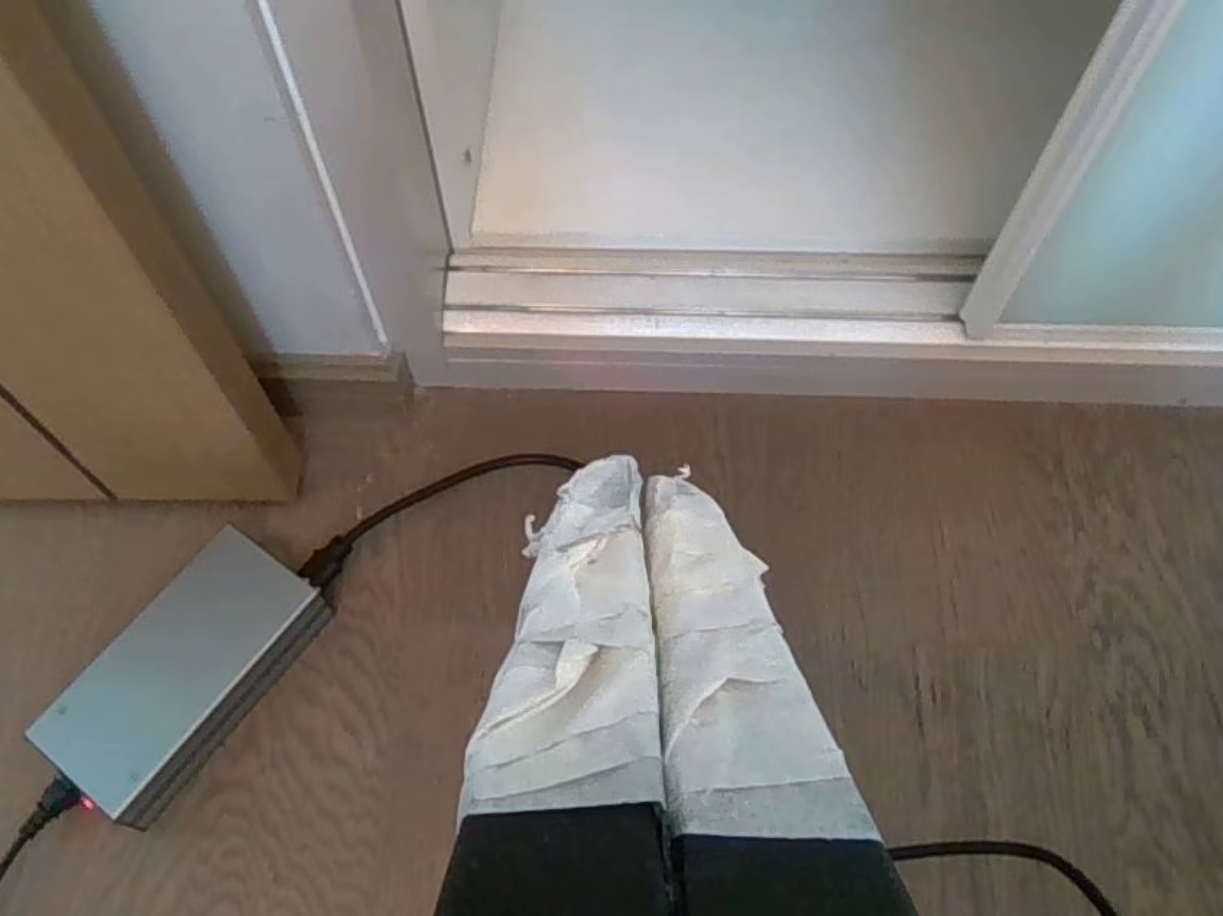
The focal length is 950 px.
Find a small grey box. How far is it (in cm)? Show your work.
Location: (166, 691)
Endpoints: (78, 787), (286, 569)
Size in pixels = √((286 - 78)² + (787 - 569)²) = 301 px
Actual size ≈ 20.6 cm
Distance = focal length · actual size / size in pixels = 950 · 20.6 / 301 = 65.0 cm
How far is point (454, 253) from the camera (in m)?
0.829
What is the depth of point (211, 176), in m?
0.603
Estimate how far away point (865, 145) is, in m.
0.855
